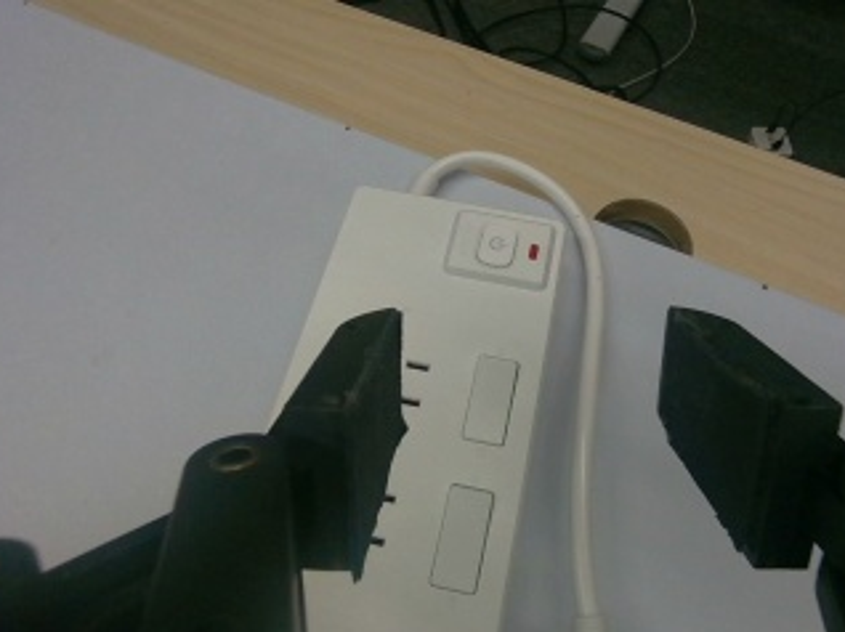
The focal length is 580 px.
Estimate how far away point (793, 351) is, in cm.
22.6
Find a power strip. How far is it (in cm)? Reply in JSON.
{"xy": [445, 258], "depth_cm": 21.4}
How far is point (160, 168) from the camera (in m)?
0.261
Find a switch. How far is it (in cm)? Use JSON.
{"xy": [495, 373], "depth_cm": 19.4}
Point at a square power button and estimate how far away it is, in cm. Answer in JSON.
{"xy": [498, 253], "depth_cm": 21.3}
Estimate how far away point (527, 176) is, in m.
0.254
